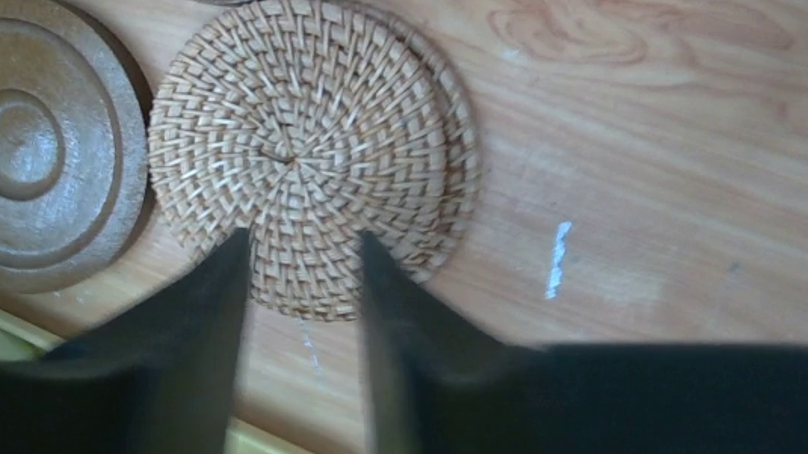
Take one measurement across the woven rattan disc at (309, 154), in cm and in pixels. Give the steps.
Physical size ≈ 10.2 cm
Endpoints: (181, 51), (426, 247)
Apparent size = √((426 − 181)² + (247 − 51)²) = 314 px
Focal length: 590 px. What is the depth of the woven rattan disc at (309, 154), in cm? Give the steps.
Depth = focal length × physical size ÷ apparent size = 590 × 10.2 ÷ 314 = 19.2 cm
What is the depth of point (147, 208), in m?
0.212
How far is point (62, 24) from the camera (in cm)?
20.0
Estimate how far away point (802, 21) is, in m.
0.162
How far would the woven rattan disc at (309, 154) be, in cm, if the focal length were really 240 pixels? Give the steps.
Depth = focal length × physical size ÷ apparent size = 240 × 10.2 ÷ 314 = 7.8 cm
